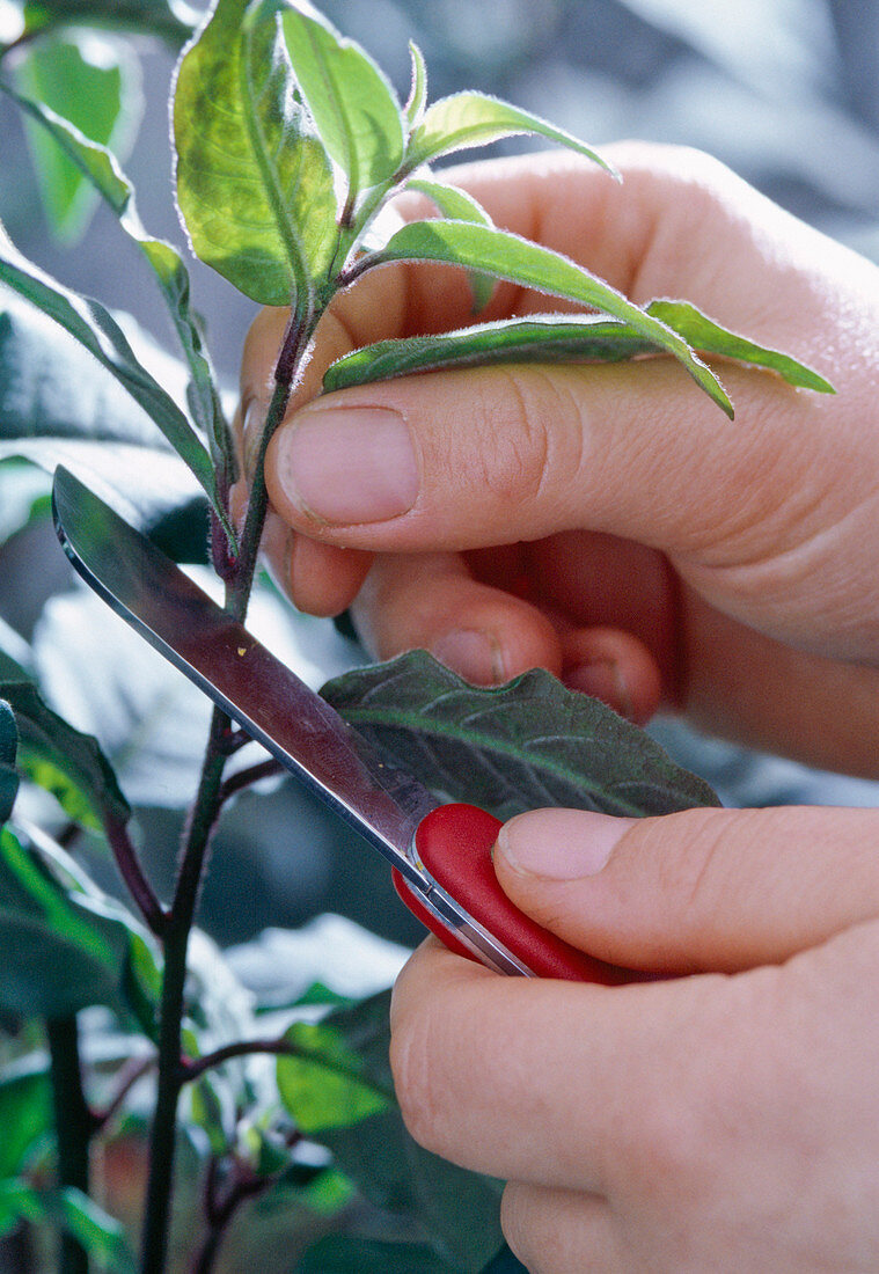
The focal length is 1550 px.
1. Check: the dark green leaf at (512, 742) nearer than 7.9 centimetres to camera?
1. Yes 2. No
2
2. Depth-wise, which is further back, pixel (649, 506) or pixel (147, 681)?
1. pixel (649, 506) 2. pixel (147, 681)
2
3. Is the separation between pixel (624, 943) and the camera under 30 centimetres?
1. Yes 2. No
1
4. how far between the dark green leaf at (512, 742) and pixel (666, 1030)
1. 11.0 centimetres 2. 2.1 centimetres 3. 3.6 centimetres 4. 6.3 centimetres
3
